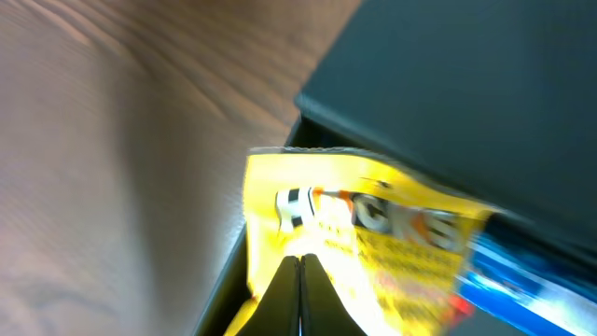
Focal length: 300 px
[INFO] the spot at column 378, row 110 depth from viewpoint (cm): 12
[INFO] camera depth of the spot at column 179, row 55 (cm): 23
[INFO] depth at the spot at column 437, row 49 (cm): 13
